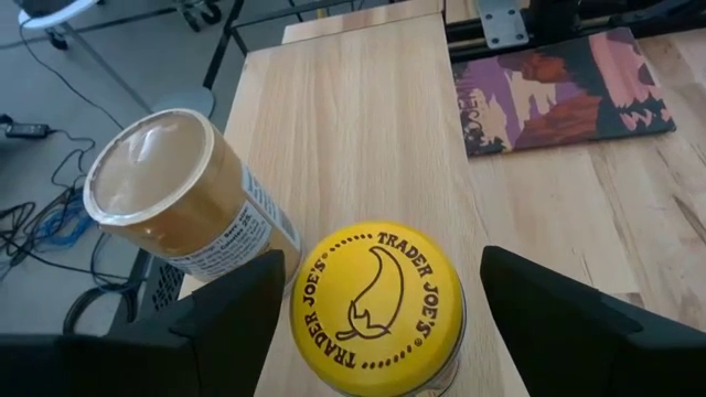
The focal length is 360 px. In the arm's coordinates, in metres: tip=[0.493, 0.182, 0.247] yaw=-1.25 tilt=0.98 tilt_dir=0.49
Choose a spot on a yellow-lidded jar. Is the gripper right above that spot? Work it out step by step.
Yellow-lidded jar: at (378, 304)
Going straight down, the gripper lands at: (389, 264)
Gap right in the picture ≈ -0.001 m
Gap up in the picture ≈ -0.016 m
Picture right, in the arm's axes = (cos(yaw), sin(yaw)) = (cos(-1.25), sin(-1.25)) = (0.315, -0.949)
Picture up, in the arm's axes = (-sin(yaw), cos(yaw)) = (0.949, 0.315)
Move = gap right × picture right + gap up × picture up = -0.001 × (0.315, -0.949) + (-0.016) × (0.949, 0.315) = (-0.015, -0.004) m
Goal = tip + move = (0.493, 0.182) + (-0.015, -0.004) = (0.478, 0.178) m
Length of the move = √((-0.015)² + (-0.004)²) = 0.016 m
Lined up (within 0.02 m)? 0.016 < 0.02, so yes
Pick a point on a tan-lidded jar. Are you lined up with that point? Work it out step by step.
Tan-lidded jar: at (174, 196)
Going straight down, the gripper lands at: (389, 264)
Gap right in the picture ≈ -0.074 m
Gap up in the picture ≈ 0.028 m
Picture right, in the arm's axes = (cos(yaw), sin(yaw)) = (cos(-1.25), sin(-1.25)) = (0.315, -0.949)
Picture up, in the arm's axes = (-sin(yaw), cos(yaw)) = (0.949, 0.315)
Move = gap right × picture right + gap up × picture up = -0.074 × (0.315, -0.949) + 0.028 × (0.949, 0.315) = (0.003, 0.079) m
Goal = tip + move = (0.493, 0.182) + (0.003, 0.079) = (0.496, 0.261) m
Length of the move = √(0.003² + 0.079²) = 0.079 m
Lined up (within 0.02 m)? 0.079 ≥ 0.02, so no
